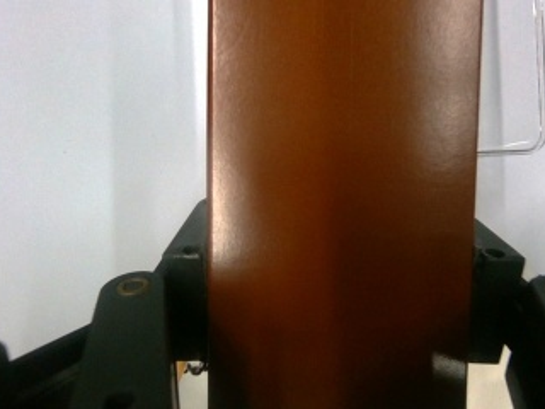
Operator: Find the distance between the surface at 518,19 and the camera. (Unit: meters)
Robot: 0.253 meters
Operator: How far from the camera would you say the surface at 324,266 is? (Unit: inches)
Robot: 2.8 inches
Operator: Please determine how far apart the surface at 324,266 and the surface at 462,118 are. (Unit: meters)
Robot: 0.038 meters
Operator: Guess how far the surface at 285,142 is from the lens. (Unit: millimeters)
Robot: 69 millimeters
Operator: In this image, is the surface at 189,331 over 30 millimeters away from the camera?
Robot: yes
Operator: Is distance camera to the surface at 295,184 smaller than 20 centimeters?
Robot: yes
